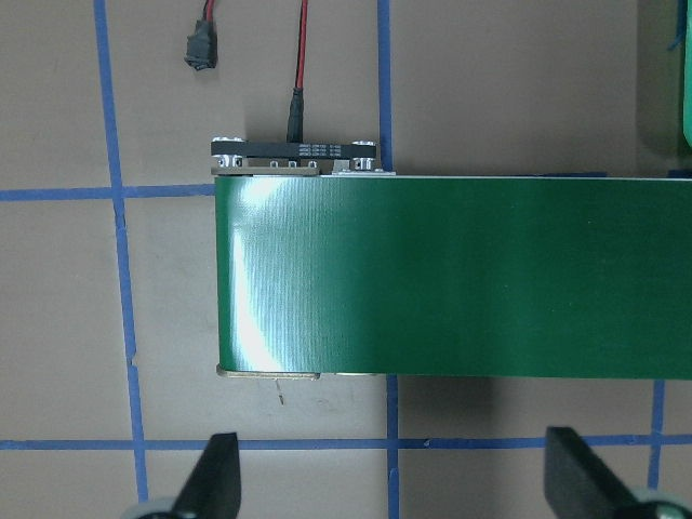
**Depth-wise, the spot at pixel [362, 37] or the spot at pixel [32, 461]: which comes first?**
the spot at pixel [362, 37]

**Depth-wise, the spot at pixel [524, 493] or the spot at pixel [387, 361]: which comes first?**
the spot at pixel [387, 361]

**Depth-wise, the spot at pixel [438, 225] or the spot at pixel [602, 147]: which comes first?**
the spot at pixel [438, 225]

